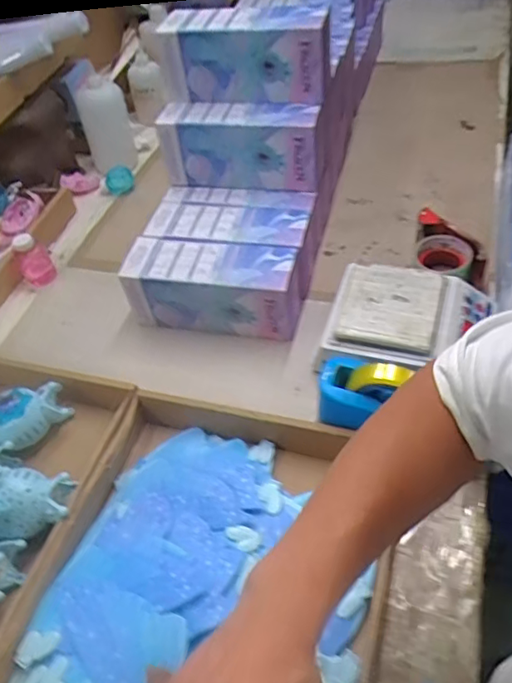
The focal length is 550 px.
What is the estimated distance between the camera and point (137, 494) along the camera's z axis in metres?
0.657

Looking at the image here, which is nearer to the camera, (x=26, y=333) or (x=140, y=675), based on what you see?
(x=140, y=675)

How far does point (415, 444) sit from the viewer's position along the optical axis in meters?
0.347

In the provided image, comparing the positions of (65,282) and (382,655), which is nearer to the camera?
(382,655)

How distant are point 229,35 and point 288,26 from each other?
88 mm

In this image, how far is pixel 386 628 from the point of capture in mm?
549

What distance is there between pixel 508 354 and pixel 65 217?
0.980 meters

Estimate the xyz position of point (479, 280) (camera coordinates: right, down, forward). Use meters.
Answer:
(0.339, -0.093, 0.832)

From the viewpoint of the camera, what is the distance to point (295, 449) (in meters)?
0.685

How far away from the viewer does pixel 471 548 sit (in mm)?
588

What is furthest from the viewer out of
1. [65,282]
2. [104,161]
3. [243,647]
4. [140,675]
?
[104,161]

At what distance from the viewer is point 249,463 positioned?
665 mm

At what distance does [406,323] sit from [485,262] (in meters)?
0.187

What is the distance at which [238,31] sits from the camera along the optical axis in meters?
0.803

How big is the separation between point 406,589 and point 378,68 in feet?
4.374

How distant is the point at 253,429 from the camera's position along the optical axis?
0.681 m

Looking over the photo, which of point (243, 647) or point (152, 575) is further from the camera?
point (152, 575)

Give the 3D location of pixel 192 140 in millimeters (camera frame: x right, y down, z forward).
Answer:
(-100, -317, 862)

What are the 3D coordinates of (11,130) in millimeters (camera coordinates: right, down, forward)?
(-473, -408, 1057)

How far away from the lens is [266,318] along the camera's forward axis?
31.23 inches

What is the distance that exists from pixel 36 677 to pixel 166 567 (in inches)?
6.16

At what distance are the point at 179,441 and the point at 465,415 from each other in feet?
1.454

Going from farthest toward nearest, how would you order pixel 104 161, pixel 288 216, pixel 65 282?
pixel 104 161 > pixel 65 282 > pixel 288 216
